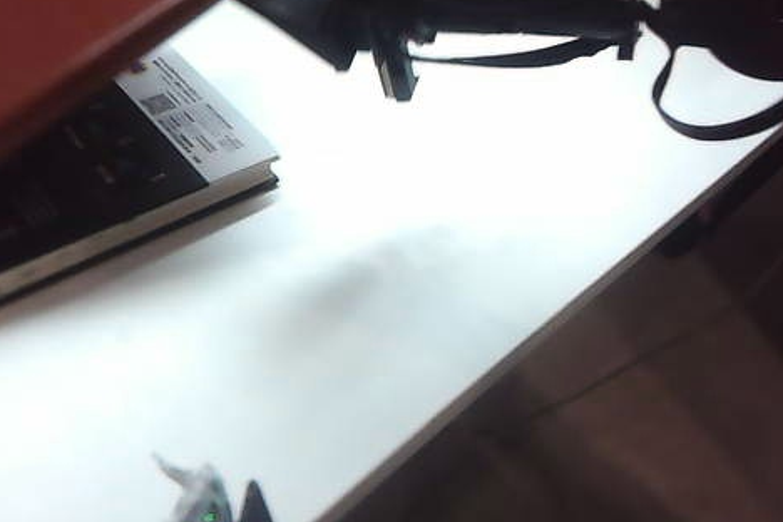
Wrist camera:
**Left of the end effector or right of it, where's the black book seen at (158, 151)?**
left

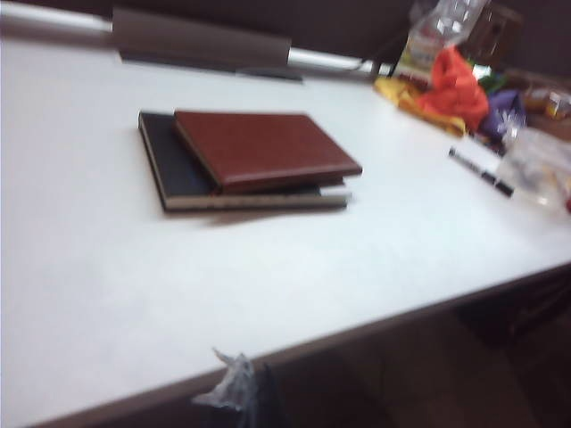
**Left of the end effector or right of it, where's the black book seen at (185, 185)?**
left

